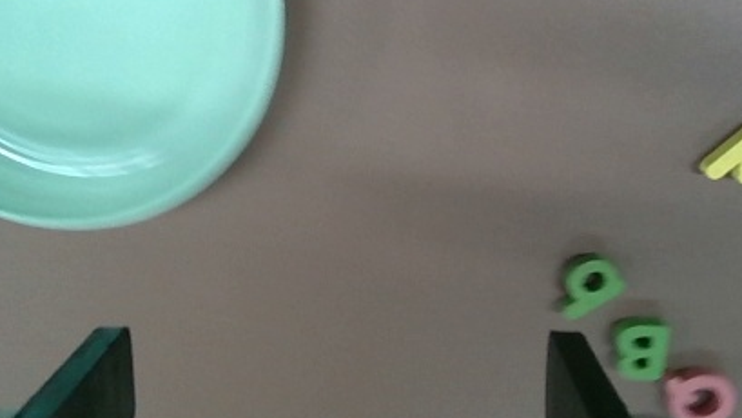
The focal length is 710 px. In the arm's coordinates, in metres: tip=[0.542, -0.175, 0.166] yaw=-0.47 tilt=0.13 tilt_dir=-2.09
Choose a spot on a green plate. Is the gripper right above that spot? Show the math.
Green plate: pixel (44, 0)
Going straight down, the gripper lands at: (363, 157)
Offset right in the picture ~ -0.140 m
Offset up in the picture ~ 0.078 m
Picture right, in the arm's axes = (cos(yaw), sin(yaw)) = (cos(-0.47), sin(-0.47)) = (0.892, -0.453)
Picture up, in the arm's axes = (-sin(yaw), cos(yaw)) = (0.453, 0.892)
Move = offset right * picture right + offset up * picture up = -0.140 * (0.892, -0.453) + 0.078 * (0.453, 0.892) = (-0.090, 0.133) m
Target = tip + move = (0.542, -0.175) + (-0.090, 0.133) = (0.452, -0.042) m
Length of the move = sqrt((-0.090)**2 + 0.133**2) = 0.161 m
Lined up (within 0.02 m)? 0.161 >= 0.02, so no
